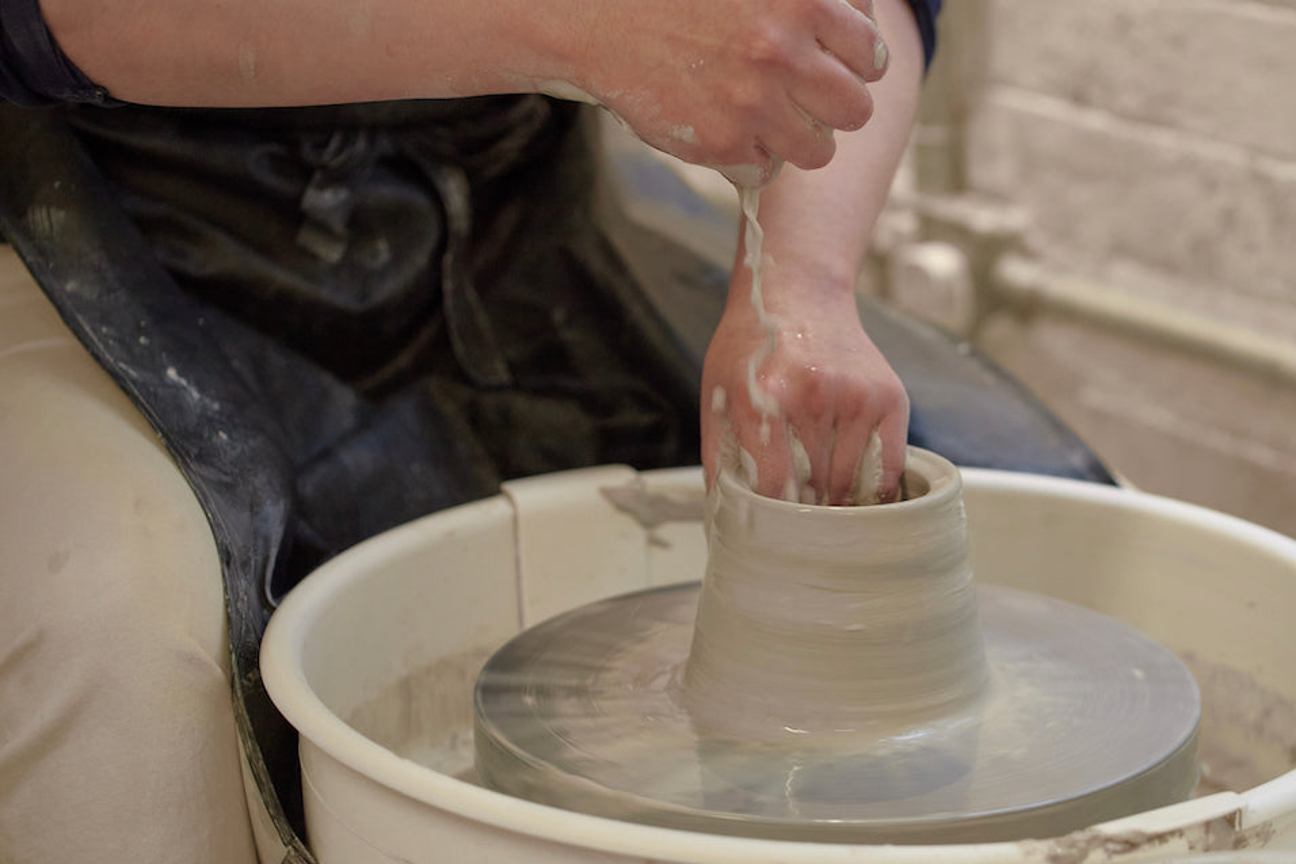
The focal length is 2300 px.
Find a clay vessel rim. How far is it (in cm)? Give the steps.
Position in the image: (914, 472)
Opposite edges: (717, 491), (959, 482)
Size in the image = √((959 − 717)² + (491 − 482)²) = 242 px
Actual size ≈ 10.6 cm
Depth = focal length × actual size / size in the image = 2300 × 10.6 / 242 = 100.7 cm
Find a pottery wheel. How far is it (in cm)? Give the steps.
Position in the image: (837, 788)
Opposite edges: (475, 730), (1192, 737)
Size in the image = √((1192 − 475)² + (737 − 730)²) = 717 px
Actual size ≈ 29.8 cm
Depth = focal length × actual size / size in the image = 2300 × 29.8 / 717 = 95.6 cm
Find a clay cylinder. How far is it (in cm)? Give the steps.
Position in the image: (835, 615)
Opposite edges: (682, 674), (968, 567)
Size in the image = √((968 − 682)² + (674 − 567)²) = 305 px
Actual size ≈ 12.8 cm
Depth = focal length × actual size / size in the image = 2300 × 12.8 / 305 = 96.5 cm
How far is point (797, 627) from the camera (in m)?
0.958
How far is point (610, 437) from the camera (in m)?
1.258
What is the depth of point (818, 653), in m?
0.957
